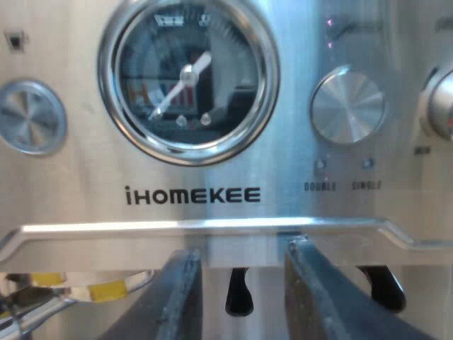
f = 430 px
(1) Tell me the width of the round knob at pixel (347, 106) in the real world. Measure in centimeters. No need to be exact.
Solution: Approx. 2 cm
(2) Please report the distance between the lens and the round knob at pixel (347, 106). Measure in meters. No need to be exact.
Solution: Approx. 0.12 m
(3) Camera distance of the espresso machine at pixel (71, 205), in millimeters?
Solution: Approx. 128 mm
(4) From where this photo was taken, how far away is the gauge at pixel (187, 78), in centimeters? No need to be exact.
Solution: Approx. 12 cm
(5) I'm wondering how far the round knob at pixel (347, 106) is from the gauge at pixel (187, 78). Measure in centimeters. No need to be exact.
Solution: Approx. 4 cm
